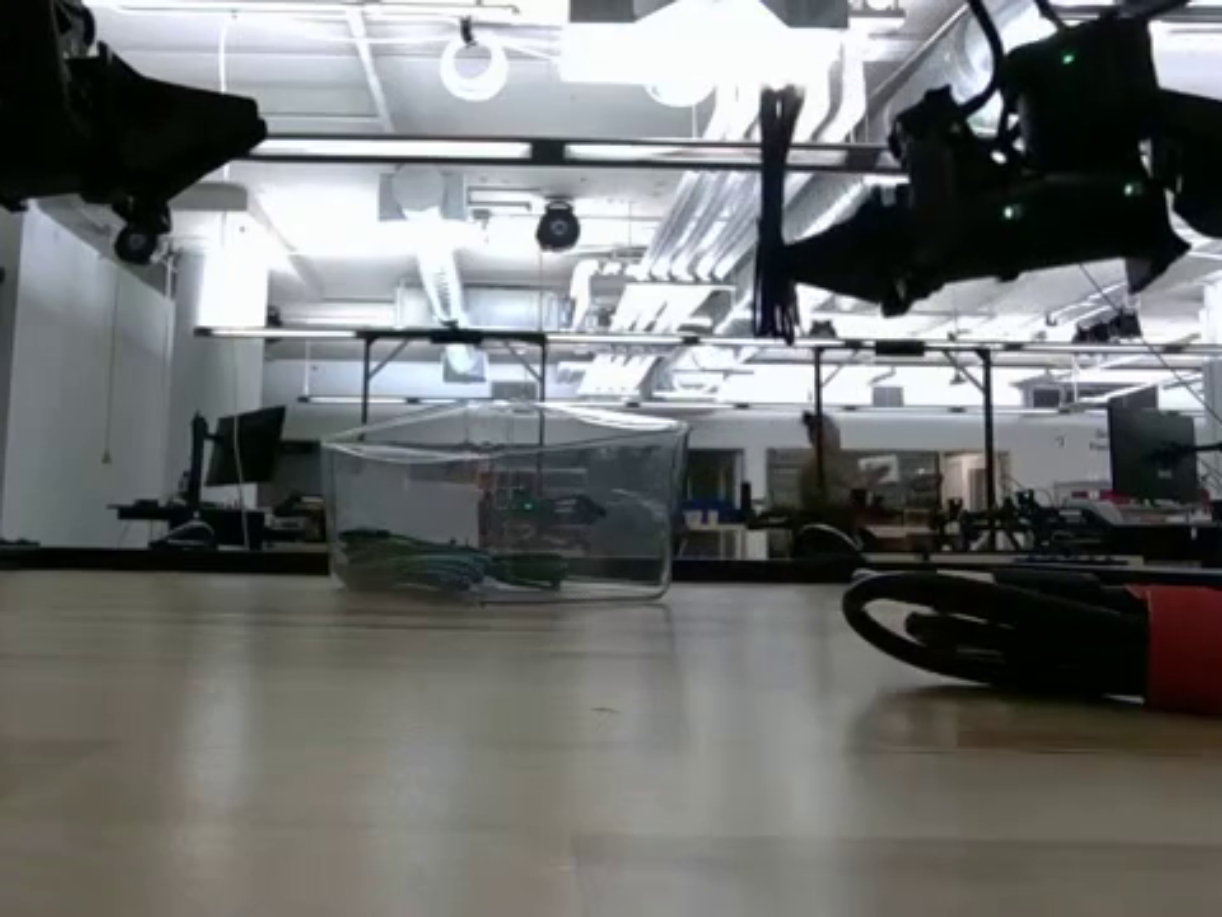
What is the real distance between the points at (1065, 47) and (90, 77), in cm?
53.3
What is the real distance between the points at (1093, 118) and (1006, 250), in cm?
8.2
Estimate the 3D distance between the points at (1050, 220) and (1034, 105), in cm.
7.6
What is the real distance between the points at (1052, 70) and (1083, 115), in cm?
3.5
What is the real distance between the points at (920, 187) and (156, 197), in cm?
42.1
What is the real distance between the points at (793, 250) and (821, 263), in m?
0.021
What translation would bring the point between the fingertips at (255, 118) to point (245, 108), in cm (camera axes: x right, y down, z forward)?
-0.1, 0.1, -1.5
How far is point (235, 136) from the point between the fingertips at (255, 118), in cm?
1.7
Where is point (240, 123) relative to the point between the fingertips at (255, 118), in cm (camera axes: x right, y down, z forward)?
-0.3, 0.9, -1.6
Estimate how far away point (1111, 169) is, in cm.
46.3
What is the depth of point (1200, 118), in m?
0.424
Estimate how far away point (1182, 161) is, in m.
0.441
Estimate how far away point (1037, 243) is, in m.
0.476
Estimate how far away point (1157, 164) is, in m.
0.481
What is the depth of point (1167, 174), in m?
0.492
